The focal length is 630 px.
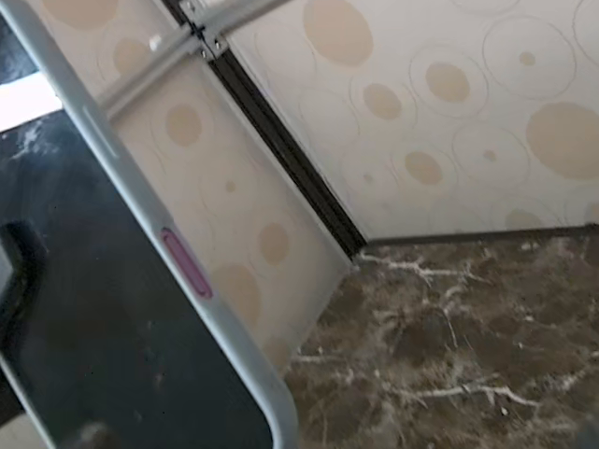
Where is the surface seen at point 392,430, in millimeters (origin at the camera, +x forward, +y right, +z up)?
(723, 105, -201)

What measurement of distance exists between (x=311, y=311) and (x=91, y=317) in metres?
0.869

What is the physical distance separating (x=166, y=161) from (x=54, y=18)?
0.758 ft

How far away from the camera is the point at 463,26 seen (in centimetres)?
67.9

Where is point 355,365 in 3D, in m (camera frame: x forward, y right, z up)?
(0.840, 0.075, -0.160)

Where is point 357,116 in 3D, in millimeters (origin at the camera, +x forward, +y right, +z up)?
(884, 85, 148)

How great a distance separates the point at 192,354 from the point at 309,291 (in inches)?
34.43

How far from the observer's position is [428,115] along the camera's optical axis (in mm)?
806

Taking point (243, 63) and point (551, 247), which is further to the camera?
point (243, 63)

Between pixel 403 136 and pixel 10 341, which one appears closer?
pixel 10 341

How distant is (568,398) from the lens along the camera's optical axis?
0.605 m

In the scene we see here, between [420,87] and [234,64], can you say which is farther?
[234,64]

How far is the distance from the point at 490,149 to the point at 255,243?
1.263 feet

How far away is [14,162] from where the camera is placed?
187 mm

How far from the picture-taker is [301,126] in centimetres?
97.5

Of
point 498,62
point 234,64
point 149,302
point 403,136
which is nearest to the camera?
point 149,302

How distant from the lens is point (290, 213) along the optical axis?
103.1 cm

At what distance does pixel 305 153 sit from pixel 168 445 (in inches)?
33.43

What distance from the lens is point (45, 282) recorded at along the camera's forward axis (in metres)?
0.191

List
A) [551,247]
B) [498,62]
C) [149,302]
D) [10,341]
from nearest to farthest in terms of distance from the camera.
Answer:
[149,302] < [10,341] < [498,62] < [551,247]

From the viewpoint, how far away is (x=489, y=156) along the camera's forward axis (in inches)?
31.19

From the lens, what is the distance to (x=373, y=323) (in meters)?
0.872

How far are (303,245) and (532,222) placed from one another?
0.370 metres
